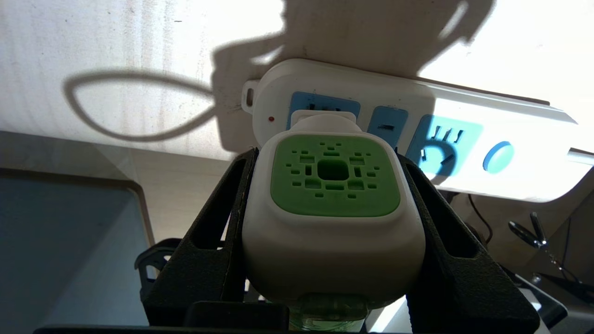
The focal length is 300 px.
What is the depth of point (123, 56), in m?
0.168
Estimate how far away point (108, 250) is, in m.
1.044
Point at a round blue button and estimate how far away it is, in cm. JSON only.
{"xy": [500, 156], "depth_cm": 16.8}
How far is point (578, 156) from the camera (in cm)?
19.4
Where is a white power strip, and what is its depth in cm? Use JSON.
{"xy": [485, 142], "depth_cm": 16.4}
